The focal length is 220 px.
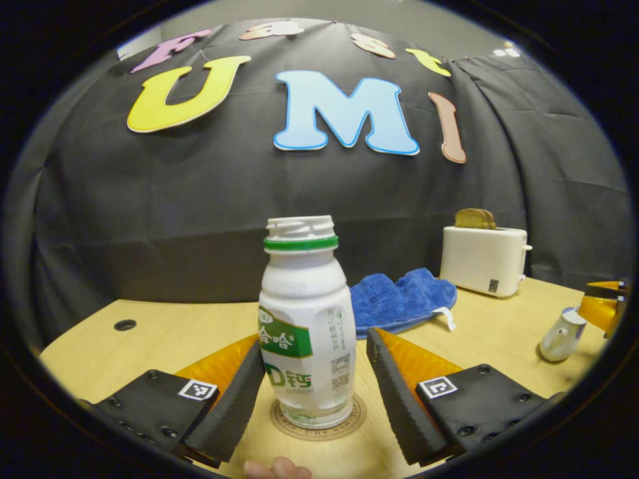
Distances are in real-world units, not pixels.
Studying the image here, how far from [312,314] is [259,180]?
0.398 meters

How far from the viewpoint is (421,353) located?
9.6 centimetres

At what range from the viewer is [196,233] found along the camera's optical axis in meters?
0.407

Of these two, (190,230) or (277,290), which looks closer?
(277,290)

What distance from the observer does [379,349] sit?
10.9cm

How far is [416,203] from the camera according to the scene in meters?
0.523

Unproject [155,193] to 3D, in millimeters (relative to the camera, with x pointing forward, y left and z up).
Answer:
(368, 371, 122)

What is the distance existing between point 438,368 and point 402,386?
0.080 ft

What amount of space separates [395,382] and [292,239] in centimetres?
9.5

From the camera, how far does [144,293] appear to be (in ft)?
1.309

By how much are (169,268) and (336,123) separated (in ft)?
1.829

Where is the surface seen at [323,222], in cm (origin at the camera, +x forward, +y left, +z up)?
(10.7, -0.2, 1.0)

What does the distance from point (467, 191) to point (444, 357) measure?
62.1 centimetres

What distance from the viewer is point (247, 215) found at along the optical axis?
1.410 ft

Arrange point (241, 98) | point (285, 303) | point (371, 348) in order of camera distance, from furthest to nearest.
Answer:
point (241, 98) → point (371, 348) → point (285, 303)

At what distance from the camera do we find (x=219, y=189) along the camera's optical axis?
16.11 inches

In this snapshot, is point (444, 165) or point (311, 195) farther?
point (444, 165)

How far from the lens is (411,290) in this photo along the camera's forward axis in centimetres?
39.4

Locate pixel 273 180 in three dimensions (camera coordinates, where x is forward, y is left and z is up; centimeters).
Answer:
(43.3, 9.8, 14.4)

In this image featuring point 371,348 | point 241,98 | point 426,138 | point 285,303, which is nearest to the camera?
point 285,303

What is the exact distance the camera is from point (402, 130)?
0.482 m

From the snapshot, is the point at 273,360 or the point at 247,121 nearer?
the point at 273,360

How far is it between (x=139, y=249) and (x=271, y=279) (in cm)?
48.6
